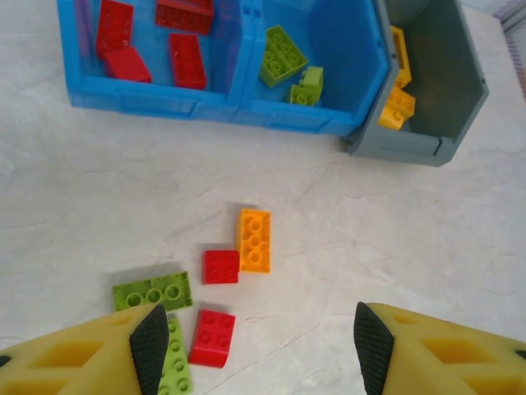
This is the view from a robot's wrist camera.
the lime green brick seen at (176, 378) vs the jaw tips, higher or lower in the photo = lower
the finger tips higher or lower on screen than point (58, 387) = higher
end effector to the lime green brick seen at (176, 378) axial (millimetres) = 109
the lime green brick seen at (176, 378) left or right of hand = left
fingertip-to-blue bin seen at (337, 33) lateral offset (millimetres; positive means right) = 100
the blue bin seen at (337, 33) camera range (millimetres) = 404
